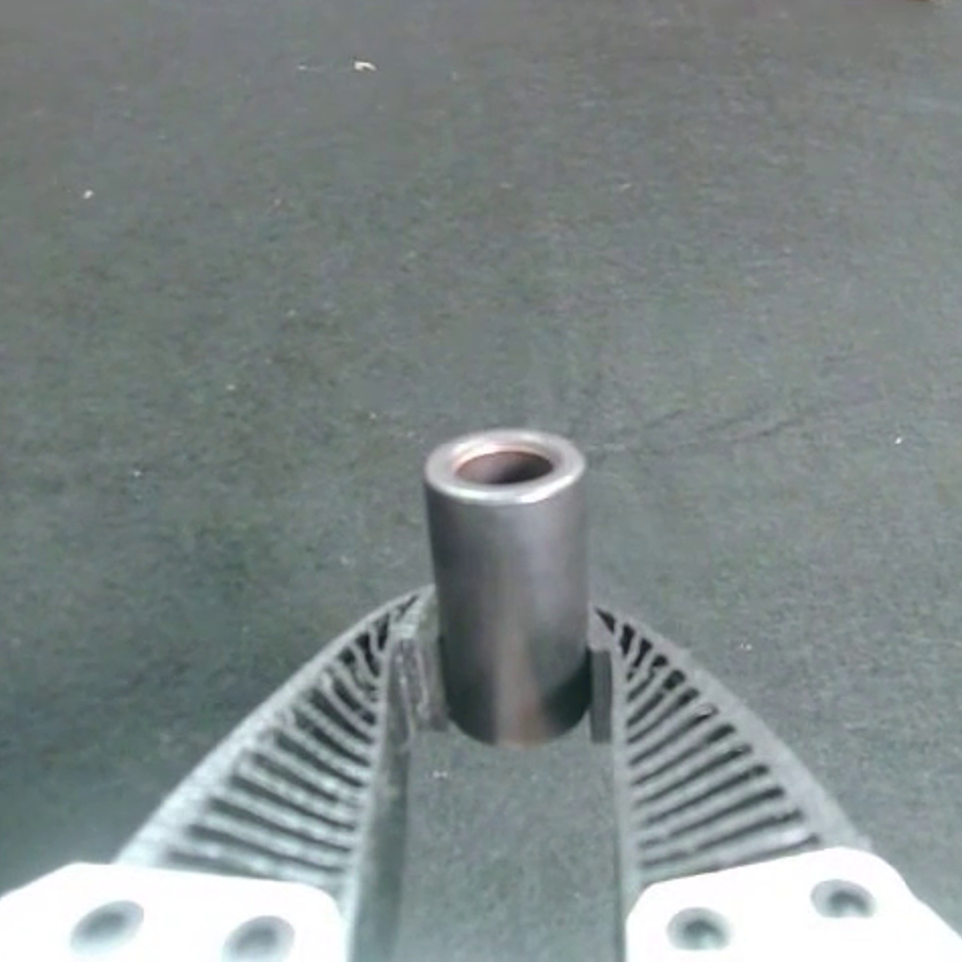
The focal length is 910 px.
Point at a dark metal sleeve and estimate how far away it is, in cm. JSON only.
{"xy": [503, 576], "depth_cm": 11.0}
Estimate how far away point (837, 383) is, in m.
0.242
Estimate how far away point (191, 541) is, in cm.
19.0
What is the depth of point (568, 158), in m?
0.268
